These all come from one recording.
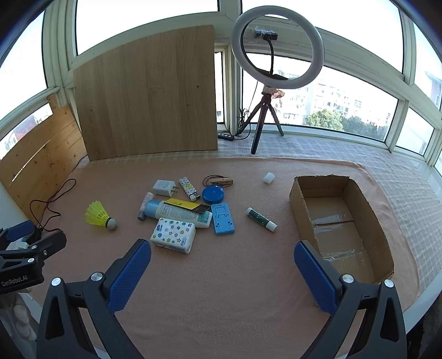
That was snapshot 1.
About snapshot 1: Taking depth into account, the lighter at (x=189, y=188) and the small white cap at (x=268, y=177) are 8 inches apart.
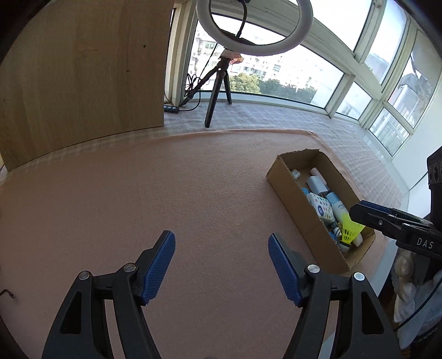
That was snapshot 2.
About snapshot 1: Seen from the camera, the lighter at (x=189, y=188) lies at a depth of 16 inches.
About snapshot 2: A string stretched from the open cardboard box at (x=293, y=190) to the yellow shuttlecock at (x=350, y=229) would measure 6 inches.
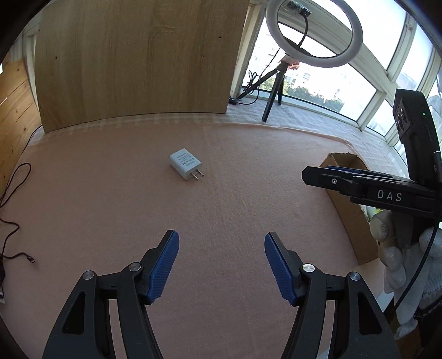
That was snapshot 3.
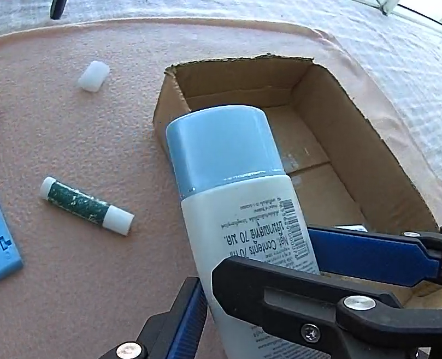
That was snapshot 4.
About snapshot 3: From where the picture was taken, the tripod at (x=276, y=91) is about 16 inches away.
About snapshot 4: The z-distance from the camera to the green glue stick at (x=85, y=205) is 8 inches.
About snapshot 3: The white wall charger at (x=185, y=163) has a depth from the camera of 11 inches.
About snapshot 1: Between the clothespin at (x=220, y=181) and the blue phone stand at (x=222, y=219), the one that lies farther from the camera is the clothespin.
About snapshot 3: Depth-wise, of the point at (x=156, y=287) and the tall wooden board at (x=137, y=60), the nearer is the point at (x=156, y=287).
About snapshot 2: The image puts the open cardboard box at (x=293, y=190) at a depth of 11 inches.
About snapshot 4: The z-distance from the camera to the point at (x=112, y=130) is 11 inches.
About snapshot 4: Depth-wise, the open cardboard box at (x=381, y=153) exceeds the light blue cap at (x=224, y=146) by 7 inches.
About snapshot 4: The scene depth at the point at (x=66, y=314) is 7 inches.
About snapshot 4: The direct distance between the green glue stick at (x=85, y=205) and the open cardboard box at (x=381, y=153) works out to 10 inches.
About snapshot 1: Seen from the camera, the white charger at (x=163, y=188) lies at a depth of 15 inches.
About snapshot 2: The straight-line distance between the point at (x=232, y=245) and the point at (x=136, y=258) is 6 inches.
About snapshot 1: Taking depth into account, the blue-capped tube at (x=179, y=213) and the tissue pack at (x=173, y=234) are 2 inches apart.
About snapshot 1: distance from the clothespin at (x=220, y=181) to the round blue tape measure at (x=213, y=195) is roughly 2 inches
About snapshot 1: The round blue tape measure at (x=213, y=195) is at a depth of 15 inches.
